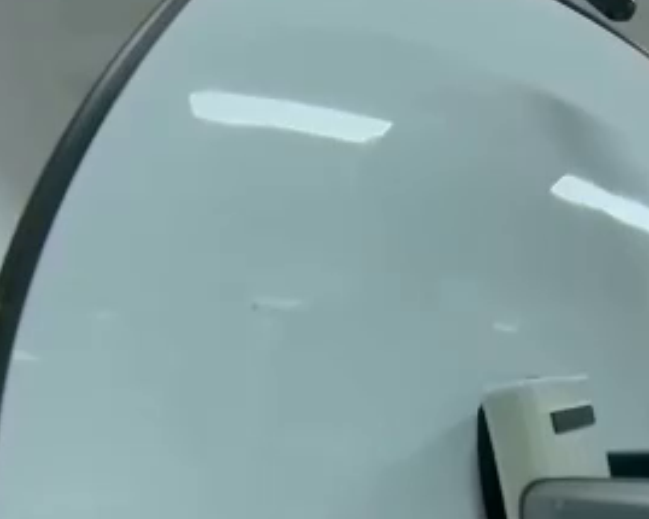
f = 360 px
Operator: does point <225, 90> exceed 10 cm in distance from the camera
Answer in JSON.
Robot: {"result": true}
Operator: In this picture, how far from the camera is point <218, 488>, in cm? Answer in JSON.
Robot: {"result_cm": 15.5}
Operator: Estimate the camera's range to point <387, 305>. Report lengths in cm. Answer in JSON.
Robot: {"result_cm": 21.0}
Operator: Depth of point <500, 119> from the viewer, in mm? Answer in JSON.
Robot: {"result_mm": 303}
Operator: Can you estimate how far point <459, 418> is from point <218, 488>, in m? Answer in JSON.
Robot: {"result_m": 0.138}
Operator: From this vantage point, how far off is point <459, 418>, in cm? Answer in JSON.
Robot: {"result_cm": 18.3}
